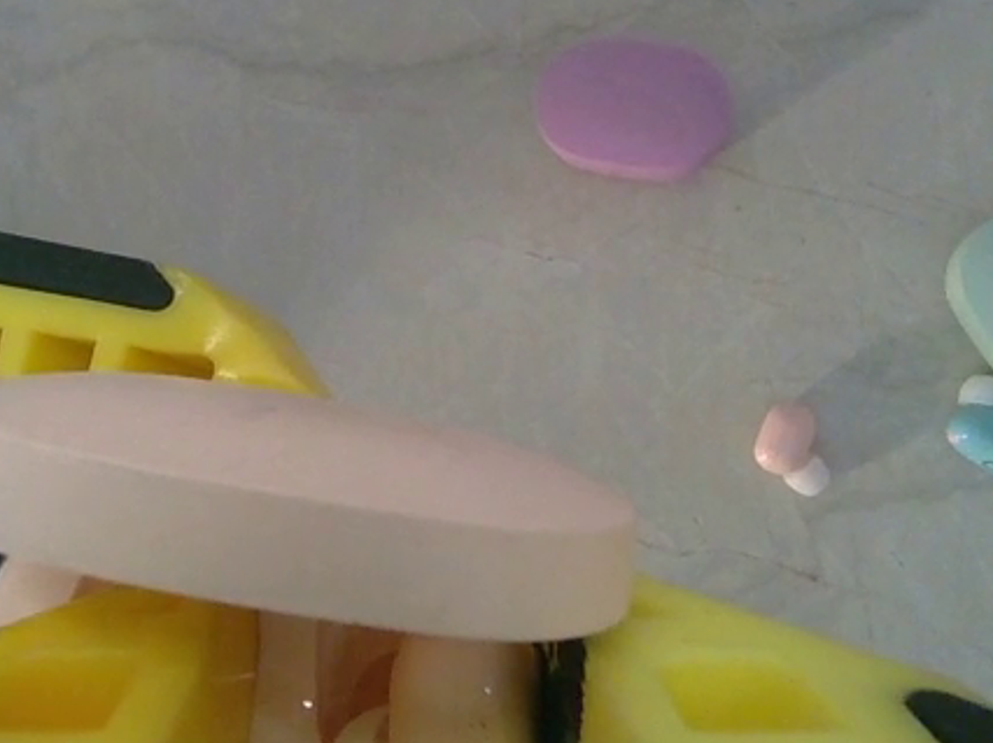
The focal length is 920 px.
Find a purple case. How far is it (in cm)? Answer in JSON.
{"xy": [635, 108], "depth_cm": 28.0}
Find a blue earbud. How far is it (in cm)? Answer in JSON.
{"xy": [991, 441], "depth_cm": 24.7}
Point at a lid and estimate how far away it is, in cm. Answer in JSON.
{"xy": [273, 499], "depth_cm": 6.2}
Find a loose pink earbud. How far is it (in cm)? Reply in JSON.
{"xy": [786, 441], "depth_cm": 26.4}
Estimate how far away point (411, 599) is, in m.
0.062
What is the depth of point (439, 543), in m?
0.063
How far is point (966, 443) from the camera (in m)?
0.251
